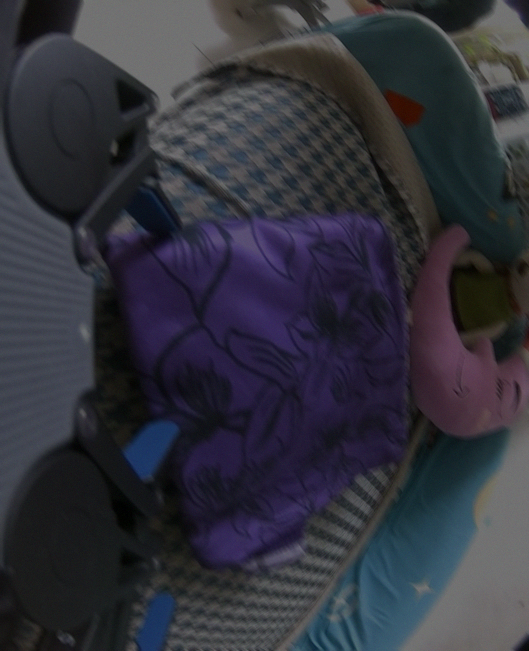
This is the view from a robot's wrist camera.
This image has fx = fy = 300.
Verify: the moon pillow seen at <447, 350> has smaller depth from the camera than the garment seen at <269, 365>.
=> no
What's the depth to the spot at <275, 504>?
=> 8.6in
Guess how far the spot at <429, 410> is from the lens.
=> 13.5in
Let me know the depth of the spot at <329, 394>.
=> 8.6in
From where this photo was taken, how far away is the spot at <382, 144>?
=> 10.5in
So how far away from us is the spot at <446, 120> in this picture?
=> 9.9in
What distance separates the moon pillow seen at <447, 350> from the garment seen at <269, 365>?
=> 11.1in
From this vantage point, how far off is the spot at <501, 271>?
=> 14.1in
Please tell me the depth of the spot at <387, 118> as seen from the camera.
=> 9.8in
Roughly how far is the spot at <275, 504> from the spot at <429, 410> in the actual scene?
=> 10.1in
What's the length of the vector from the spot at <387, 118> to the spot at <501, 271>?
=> 12.1in
